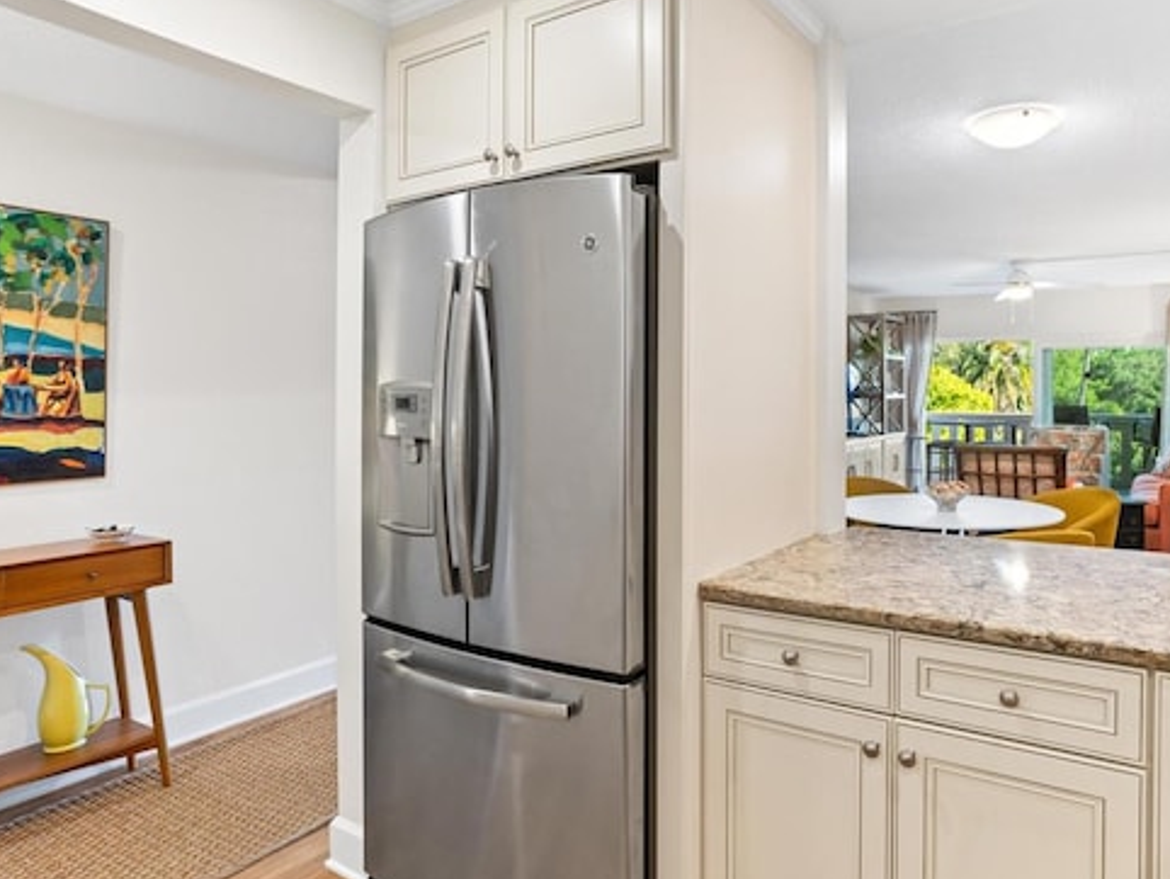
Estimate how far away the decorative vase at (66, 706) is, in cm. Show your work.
Edges: (46, 648), (46, 753)
Physical size ≈ 33.6 cm
Size in the image = 753 - 648 = 105 px
Focal length ≈ 810 px
Depth = focal length · physical size / size in the image = 810 · 33.6 / 105 = 259.2 cm
